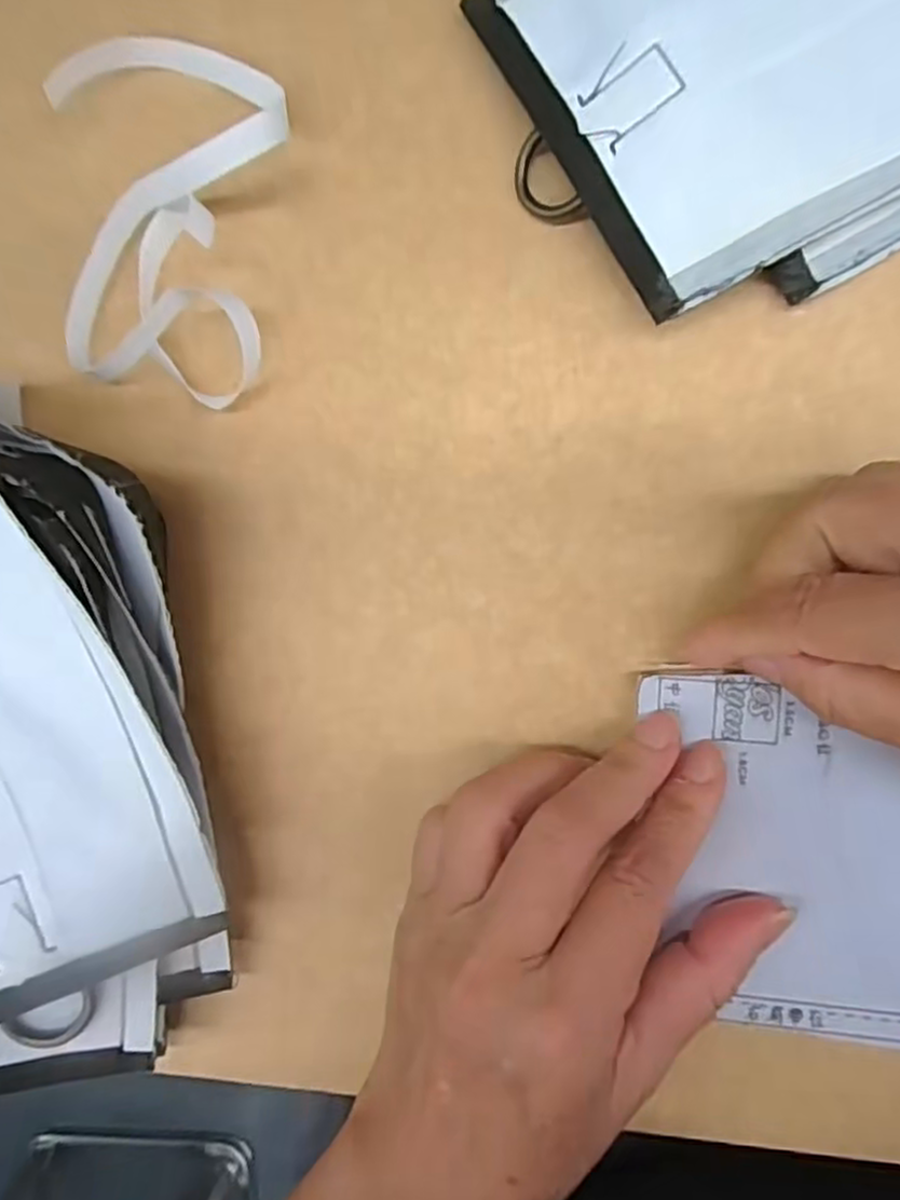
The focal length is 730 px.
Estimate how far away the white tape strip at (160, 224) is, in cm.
24.0
